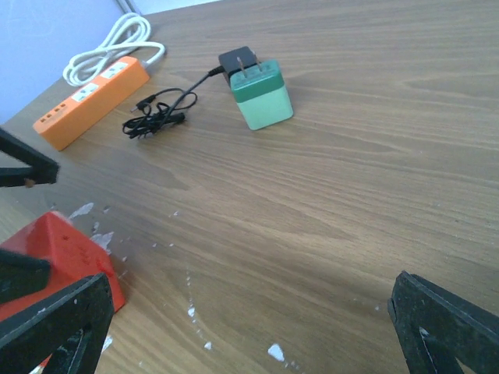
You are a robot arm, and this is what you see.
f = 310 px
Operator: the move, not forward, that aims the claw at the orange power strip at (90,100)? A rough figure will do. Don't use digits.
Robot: Left by twenty-one centimetres and up by zero centimetres.
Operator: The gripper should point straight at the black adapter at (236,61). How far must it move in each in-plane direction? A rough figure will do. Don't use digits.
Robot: Left by one centimetre and up by five centimetres.
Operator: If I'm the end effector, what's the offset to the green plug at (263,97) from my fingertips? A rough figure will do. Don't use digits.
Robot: Right by one centimetre, up by three centimetres and forward by eighteen centimetres.
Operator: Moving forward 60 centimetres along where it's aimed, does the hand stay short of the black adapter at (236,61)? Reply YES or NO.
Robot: NO.
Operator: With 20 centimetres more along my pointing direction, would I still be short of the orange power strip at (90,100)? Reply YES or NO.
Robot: YES.
